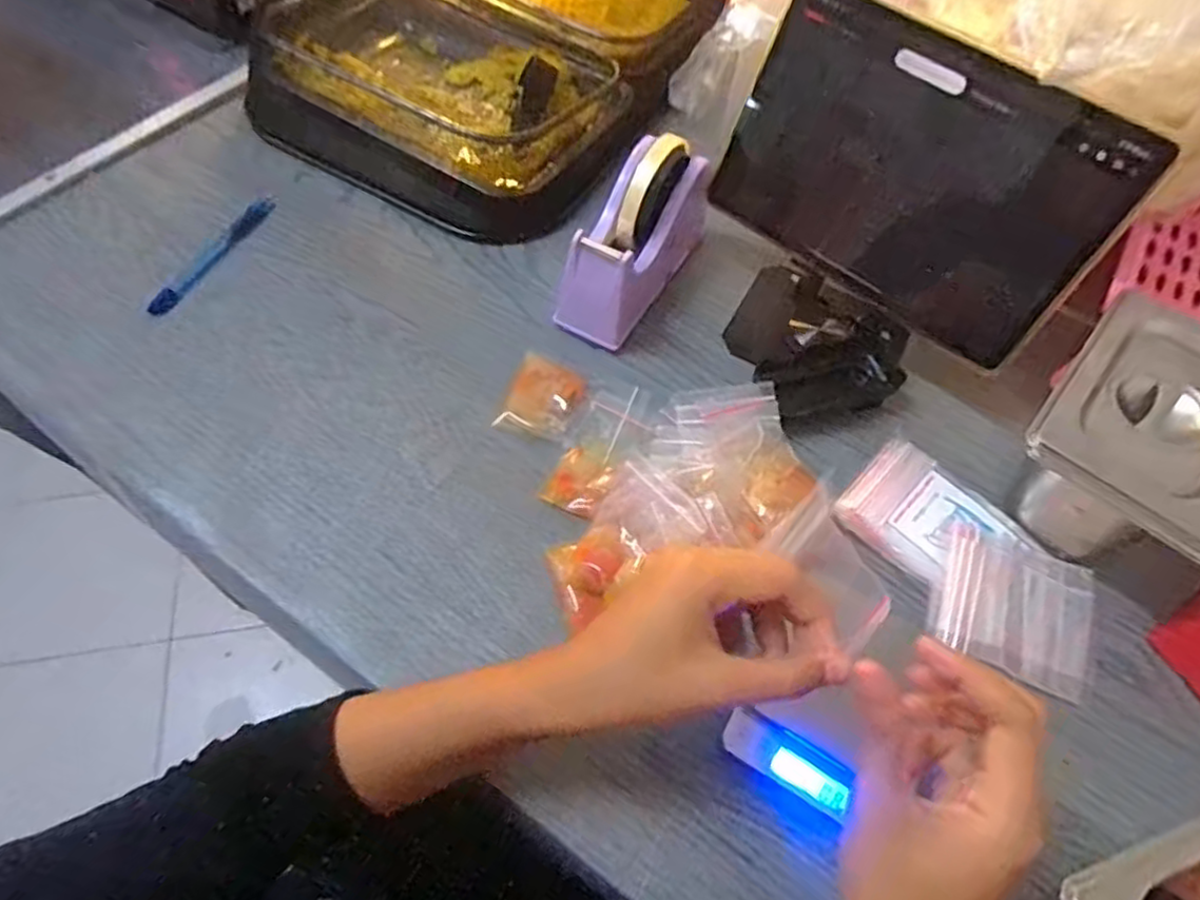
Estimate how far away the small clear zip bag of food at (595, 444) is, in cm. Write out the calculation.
Opposite edges: (639, 388), (559, 509)
True size ≈ 10.3 cm
Size in pixels = √((639 - 559)² + (509 - 388)²) = 145 px
Focal length ≈ 710 px
Depth = focal length · true size / size in pixels = 710 · 10.3 / 145 = 50.4 cm
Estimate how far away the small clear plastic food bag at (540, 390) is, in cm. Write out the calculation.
Opposite edges: (559, 364), (529, 433)
True size ≈ 5.6 cm
Size in pixels = √((559 - 529)² + (433 - 364)²) = 75 px
Depth = focal length · true size / size in pixels = 710 · 5.6 / 75 = 53.0 cm
